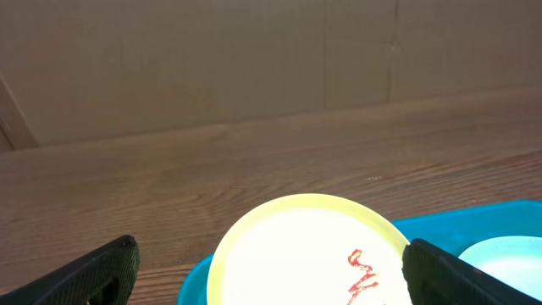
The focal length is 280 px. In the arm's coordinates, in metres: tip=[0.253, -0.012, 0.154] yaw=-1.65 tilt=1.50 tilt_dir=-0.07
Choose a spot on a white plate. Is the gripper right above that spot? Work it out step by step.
White plate: pixel (506, 257)
Going straight down, the gripper lands: below the picture
Error right in the picture ≈ 0.204 m
Error up in the picture ≈ 0.105 m
Picture right, in the arm's axes = (cos(yaw), sin(yaw)) = (cos(-1.65), sin(-1.65)) = (-0.079, -0.997)
Picture up, in the arm's axes = (-sin(yaw), cos(yaw)) = (0.997, -0.079)
Move = error right × picture right + error up × picture up = 0.204 × (-0.079, -0.997) + 0.105 × (0.997, -0.079) = (0.089, -0.212) m
Target = tip + move = (0.253, -0.012) + (0.089, -0.212) = (0.342, -0.224) m
Distance to move = √(0.089² + (-0.212)²) = 0.230 m
Lined up (within 0.02 m)? 0.230 ≥ 0.02, so no
